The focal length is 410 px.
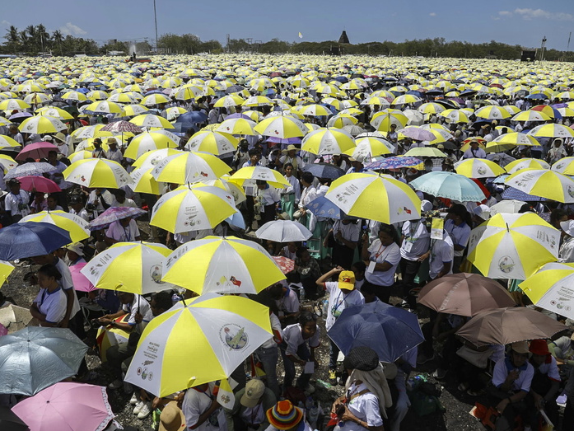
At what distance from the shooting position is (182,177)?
6.76 m

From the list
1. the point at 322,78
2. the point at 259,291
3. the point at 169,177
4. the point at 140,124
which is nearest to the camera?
the point at 259,291

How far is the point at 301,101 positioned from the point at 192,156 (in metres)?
9.22

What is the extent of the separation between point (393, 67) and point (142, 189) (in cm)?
3986

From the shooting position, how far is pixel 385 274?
550cm

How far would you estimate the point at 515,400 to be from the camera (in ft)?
13.2

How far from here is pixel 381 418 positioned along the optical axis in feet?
12.5

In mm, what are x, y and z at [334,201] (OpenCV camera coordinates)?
(659, -195, 5688)

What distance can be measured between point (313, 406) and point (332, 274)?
1.56 meters

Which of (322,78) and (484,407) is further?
(322,78)

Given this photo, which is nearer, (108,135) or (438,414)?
(438,414)

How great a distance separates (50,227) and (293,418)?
389 centimetres

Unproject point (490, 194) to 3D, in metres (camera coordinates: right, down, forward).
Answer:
(4.14, -0.44, 8.39)

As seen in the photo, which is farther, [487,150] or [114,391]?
[487,150]

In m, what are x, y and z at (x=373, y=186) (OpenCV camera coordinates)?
(1.16, -0.39, 5.54)

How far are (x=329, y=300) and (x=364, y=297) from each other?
442mm

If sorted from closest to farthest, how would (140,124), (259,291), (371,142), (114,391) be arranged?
(259,291) < (114,391) < (371,142) < (140,124)

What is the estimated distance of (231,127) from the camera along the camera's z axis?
10630 mm

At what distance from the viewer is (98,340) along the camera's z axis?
17.0 feet

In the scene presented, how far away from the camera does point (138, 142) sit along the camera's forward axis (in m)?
9.12

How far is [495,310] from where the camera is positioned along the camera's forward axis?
13.8 ft

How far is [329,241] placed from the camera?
6.91m

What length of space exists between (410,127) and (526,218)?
6.29 meters
